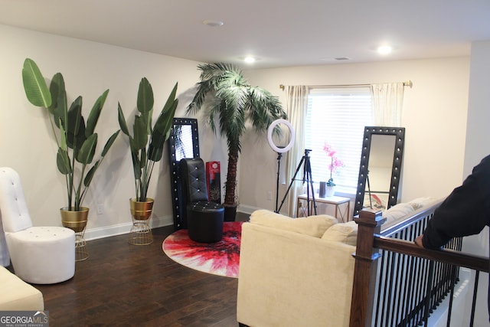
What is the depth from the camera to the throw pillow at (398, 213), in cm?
318.8
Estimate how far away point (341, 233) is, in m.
2.60
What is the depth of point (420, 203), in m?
3.74
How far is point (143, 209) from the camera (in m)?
5.03
